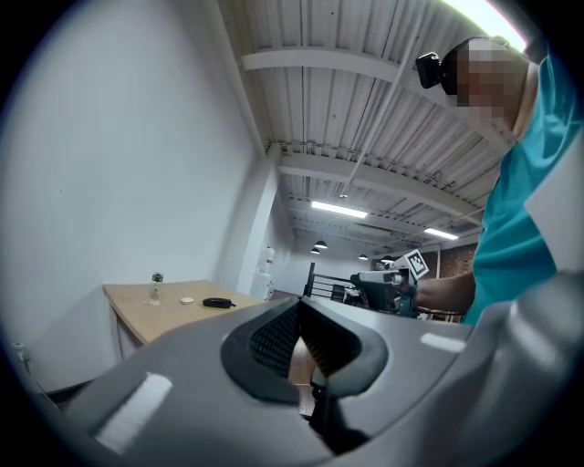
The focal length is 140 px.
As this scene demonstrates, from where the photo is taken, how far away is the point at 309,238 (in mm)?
4611

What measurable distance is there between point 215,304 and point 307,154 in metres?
2.139

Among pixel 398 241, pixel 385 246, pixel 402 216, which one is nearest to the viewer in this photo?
pixel 402 216

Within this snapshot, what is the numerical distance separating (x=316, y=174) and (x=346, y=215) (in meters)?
1.852

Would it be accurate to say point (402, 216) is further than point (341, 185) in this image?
Yes

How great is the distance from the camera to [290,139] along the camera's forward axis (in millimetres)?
1723

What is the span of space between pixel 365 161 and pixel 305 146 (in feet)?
3.000

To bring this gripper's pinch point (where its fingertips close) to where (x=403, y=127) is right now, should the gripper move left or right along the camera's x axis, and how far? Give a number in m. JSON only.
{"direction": "right", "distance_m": 1.227}

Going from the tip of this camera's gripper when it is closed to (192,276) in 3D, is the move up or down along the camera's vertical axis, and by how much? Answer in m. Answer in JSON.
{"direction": "down", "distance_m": 0.340}

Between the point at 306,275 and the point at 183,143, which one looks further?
the point at 306,275

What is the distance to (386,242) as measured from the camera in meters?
3.892

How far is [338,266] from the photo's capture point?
14.255ft

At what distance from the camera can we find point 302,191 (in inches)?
122.12

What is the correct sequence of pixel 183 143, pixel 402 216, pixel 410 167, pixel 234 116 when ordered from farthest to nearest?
1. pixel 402 216
2. pixel 410 167
3. pixel 234 116
4. pixel 183 143

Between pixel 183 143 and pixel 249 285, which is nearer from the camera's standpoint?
pixel 183 143

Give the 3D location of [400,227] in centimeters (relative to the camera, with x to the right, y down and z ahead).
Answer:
(285.5, -12.8, 313.2)

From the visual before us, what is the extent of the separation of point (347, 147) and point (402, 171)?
0.956 meters

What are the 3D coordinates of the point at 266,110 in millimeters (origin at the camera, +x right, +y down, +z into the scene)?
(-310, -1459, 1319)

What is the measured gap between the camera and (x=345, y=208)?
230.5 cm

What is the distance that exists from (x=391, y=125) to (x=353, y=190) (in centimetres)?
145.3

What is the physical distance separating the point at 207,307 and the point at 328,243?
4.214 metres

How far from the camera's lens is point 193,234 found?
0.988m

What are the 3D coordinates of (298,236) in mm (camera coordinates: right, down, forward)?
(204, 146, 4631)

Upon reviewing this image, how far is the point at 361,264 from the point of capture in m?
4.287

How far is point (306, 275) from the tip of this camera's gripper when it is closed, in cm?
451.8

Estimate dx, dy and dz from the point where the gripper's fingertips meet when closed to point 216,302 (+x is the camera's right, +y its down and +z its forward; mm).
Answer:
(-471, 374, 616)

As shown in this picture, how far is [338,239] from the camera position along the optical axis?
14.887 feet
